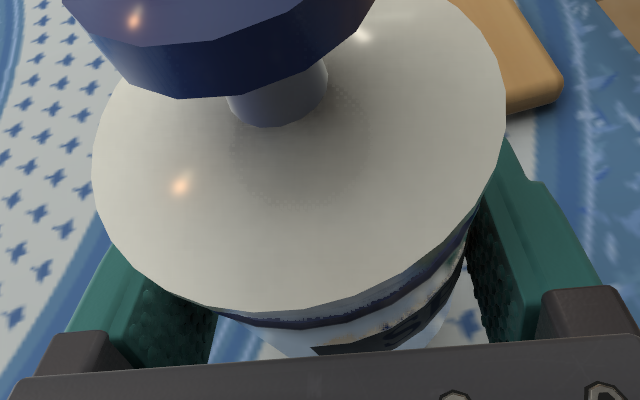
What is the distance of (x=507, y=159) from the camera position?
0.10 m

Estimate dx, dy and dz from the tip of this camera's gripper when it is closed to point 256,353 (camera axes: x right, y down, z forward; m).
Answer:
(-0.030, 0.065, 0.062)

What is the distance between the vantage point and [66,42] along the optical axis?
1.058 ft

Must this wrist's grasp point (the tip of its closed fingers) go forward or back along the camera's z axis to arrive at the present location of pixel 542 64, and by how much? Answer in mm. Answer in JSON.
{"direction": "forward", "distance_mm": 84}

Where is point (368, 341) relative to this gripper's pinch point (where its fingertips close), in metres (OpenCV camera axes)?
(0.007, 0.029, -0.034)

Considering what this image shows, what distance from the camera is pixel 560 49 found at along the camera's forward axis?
23.9 centimetres

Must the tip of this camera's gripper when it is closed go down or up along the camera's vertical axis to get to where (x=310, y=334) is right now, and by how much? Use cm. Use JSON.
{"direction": "down", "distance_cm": 2.5}

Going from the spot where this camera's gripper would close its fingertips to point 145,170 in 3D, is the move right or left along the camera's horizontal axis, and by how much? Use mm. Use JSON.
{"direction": "left", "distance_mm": 34}

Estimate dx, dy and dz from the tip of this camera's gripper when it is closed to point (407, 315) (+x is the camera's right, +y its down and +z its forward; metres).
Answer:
(0.015, 0.023, -0.036)

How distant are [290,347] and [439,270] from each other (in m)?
0.04

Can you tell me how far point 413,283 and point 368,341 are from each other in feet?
0.09

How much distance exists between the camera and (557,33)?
24.4cm

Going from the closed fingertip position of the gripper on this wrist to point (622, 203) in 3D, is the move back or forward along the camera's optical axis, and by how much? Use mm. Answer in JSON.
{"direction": "forward", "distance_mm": 63}

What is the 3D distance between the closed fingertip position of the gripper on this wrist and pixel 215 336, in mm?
104

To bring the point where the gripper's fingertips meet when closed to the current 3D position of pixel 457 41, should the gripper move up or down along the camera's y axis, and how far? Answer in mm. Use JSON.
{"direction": "up", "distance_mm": 29}

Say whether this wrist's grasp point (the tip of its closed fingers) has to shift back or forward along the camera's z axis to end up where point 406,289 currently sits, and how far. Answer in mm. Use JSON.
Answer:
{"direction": "back", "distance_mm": 53}

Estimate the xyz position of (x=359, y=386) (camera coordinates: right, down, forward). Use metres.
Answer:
(0.005, 0.026, 0.062)

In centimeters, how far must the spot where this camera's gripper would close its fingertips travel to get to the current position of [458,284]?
8.9

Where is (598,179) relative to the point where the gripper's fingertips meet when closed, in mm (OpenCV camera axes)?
(121, -10, 70)

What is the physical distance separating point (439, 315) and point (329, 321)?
56 mm
